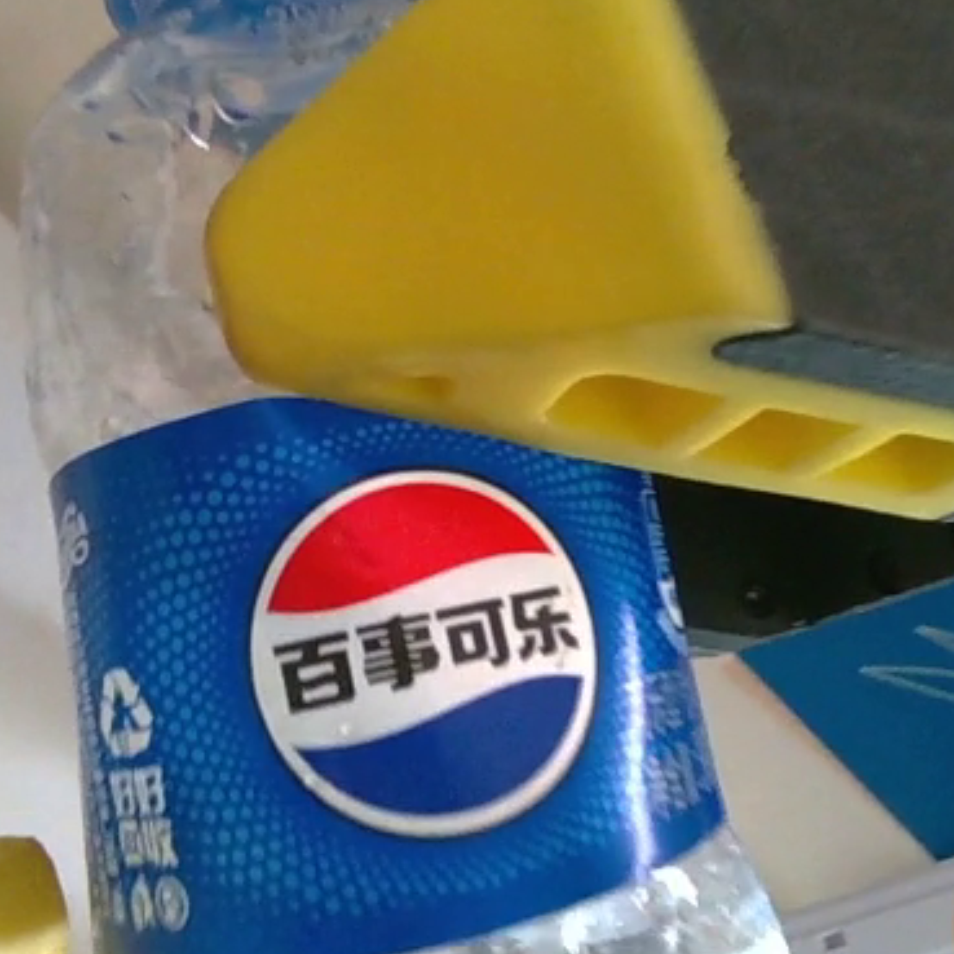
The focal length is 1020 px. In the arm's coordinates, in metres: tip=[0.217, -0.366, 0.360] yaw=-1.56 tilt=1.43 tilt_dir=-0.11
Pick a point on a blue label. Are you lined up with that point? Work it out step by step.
Blue label: pixel (417, 670)
Where the gripper would land if it went straight down: (509, 888)
Gap right in the image ~ -0.025 m
Gap up in the image ~ -0.002 m
Image right, in the arm's axes = (cos(yaw), sin(yaw)) = (cos(-1.56), sin(-1.56)) = (0.011, -1.000)
Image up, in the arm's axes = (-sin(yaw), cos(yaw)) = (1.000, 0.011)
Move = gap right * image right + gap up * image up = -0.025 * (0.011, -1.000) + (-0.002) * (1.000, 0.011) = (-0.002, 0.025) m
Target = tip + move = (0.217, -0.366) + (-0.002, 0.025) = (0.215, -0.341) m
Distance to move = sqrt((-0.002)**2 + 0.025**2) = 0.025 m
Lined up (within 0.02 m)? 0.025 >= 0.02, so no
